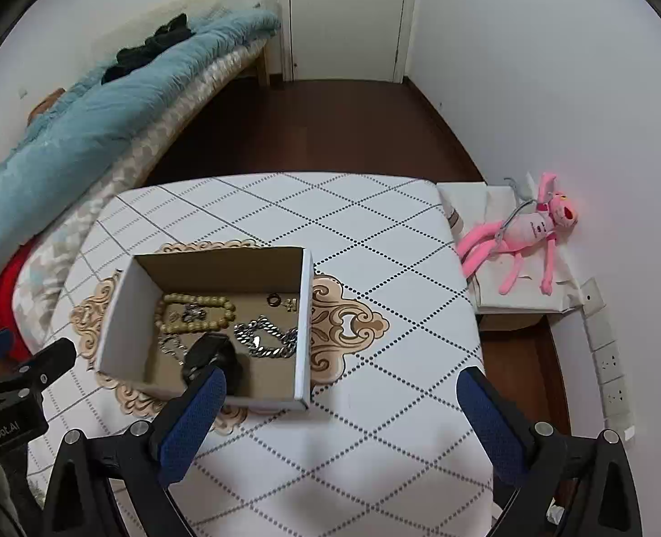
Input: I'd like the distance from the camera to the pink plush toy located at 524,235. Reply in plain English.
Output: It's roughly 59.0 centimeters from the lens.
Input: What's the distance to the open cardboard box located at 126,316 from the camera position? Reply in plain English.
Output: Estimated at 20.6 centimeters.
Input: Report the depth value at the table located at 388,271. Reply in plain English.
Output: 29.4 centimeters from the camera.
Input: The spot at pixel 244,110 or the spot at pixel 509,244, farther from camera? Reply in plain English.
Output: My answer is the spot at pixel 244,110.
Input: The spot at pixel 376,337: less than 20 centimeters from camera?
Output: No.
